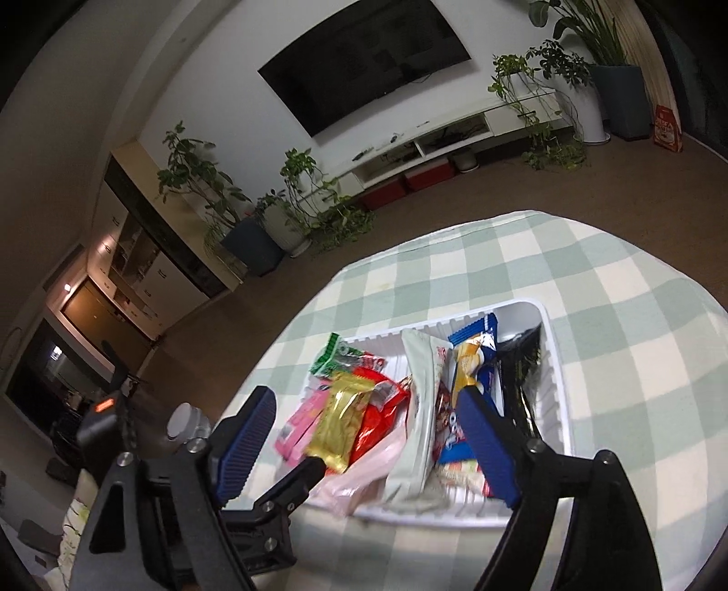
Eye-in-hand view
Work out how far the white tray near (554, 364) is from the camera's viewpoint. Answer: Approx. 181 millimeters
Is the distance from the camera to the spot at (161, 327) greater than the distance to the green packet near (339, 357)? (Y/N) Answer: Y
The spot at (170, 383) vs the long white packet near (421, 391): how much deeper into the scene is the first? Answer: Approx. 2097 millimeters
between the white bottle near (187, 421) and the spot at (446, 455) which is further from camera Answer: The white bottle near (187, 421)
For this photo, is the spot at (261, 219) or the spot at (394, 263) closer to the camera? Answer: The spot at (394, 263)
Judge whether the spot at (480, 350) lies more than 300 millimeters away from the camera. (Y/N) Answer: N
